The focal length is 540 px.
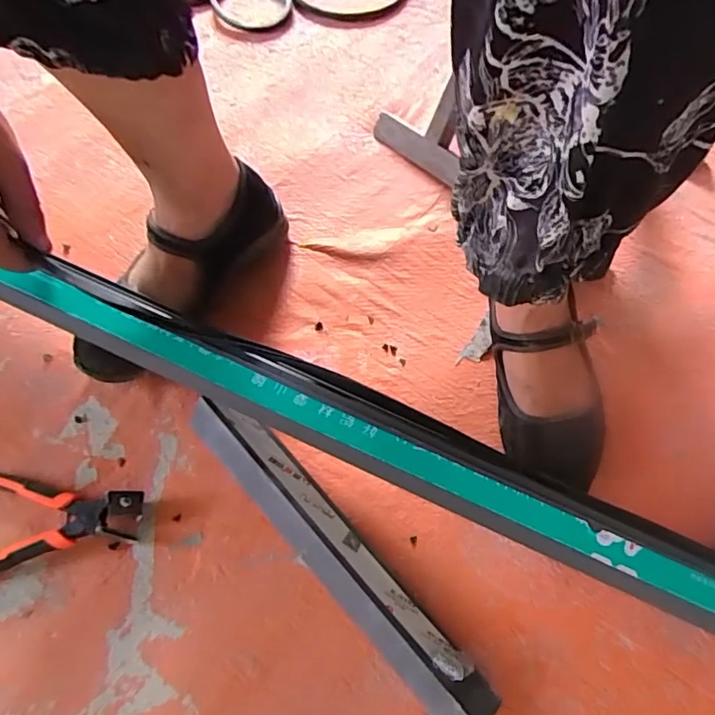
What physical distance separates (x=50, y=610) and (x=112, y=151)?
0.50 m

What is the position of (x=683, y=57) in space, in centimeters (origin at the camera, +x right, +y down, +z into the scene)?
(10.7, -9.5, 17.8)

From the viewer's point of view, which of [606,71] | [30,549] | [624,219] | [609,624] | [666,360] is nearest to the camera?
[606,71]

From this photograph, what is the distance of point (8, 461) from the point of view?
0.51 meters

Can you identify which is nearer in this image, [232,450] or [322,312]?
[232,450]

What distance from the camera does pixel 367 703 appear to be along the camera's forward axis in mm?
384

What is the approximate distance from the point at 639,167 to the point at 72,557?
490 millimetres

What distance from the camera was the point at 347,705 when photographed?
1.264 feet

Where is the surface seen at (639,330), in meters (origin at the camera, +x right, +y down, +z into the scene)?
(0.293, -0.024, 0.527)

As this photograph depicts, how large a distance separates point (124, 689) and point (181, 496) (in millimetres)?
155

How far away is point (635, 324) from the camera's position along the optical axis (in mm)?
530

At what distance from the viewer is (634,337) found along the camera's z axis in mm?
525

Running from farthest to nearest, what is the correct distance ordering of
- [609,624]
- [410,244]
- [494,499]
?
[410,244], [609,624], [494,499]

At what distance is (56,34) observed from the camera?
13.31 inches

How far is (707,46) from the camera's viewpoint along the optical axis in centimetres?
17.6

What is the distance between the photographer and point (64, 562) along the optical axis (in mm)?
455

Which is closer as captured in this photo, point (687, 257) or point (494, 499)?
point (494, 499)

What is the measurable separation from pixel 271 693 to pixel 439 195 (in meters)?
0.53

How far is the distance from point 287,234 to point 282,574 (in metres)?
0.35

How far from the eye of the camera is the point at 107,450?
50.6 centimetres

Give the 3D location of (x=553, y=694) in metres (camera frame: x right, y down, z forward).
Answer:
(0.156, 0.268, 0.369)

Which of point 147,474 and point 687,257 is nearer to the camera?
point 147,474

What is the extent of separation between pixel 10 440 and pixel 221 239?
26.2cm
